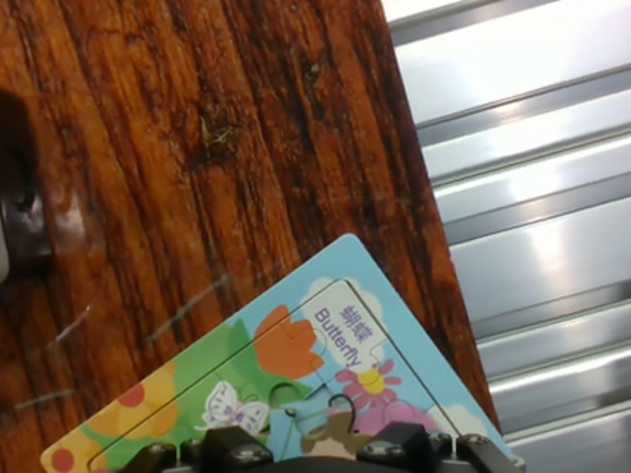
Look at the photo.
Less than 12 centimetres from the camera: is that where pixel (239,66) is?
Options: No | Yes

No

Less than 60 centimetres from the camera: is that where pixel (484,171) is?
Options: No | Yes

Yes

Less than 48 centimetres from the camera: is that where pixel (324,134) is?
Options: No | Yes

Yes

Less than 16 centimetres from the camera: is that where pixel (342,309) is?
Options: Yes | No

No

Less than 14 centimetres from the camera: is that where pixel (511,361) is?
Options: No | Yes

No

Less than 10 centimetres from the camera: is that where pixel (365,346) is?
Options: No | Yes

No

